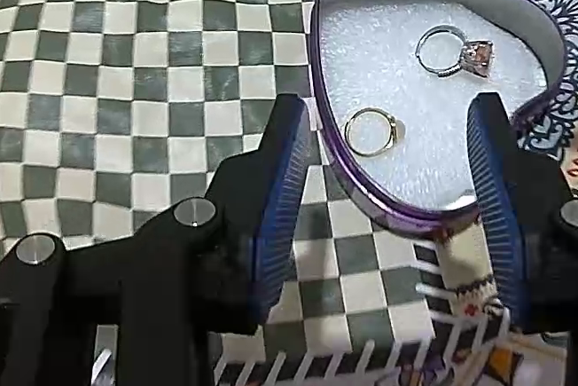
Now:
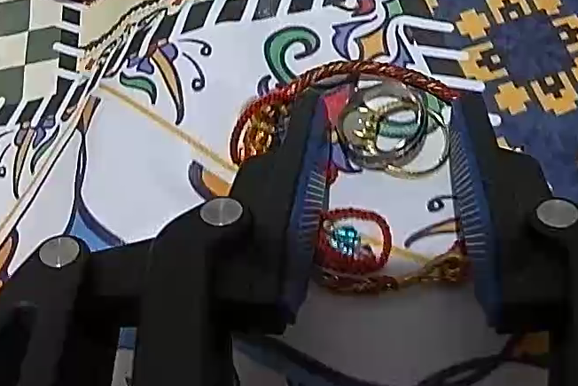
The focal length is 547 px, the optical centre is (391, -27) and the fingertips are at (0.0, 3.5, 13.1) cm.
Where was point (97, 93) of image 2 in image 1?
[509, 347]
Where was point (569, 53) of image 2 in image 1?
out of view
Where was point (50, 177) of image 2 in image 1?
out of view
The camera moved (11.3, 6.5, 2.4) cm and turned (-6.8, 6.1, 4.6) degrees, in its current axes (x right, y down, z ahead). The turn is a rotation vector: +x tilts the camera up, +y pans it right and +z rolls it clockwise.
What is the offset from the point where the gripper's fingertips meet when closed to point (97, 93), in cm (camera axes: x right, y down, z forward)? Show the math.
Match in image 1: (509, 347)
Lens distortion: too large to triangulate
Estimated depth ~ 13.4 cm
Right of the camera ~ -8.2 cm
Down from the camera ~ 3.4 cm
Offset = (right, down, depth) - fingertips = (-8.2, 3.4, 13.4) - (0.0, 3.5, 13.1) = (-8.2, -0.1, 0.3) cm
Would closing now pinch that exact spot? no
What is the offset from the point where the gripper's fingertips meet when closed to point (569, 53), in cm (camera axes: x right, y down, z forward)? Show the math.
Match in image 1: out of view, so can't triangulate
Estimated depth ~ 14.6 cm
Right of the camera ~ 5.0 cm
Down from the camera ~ 2.2 cm
Offset = (right, down, depth) - fingertips = (5.0, 2.2, 14.6) - (0.0, 3.5, 13.1) = (5.0, -1.3, 1.5) cm
Would closing now pinch that exact spot? no
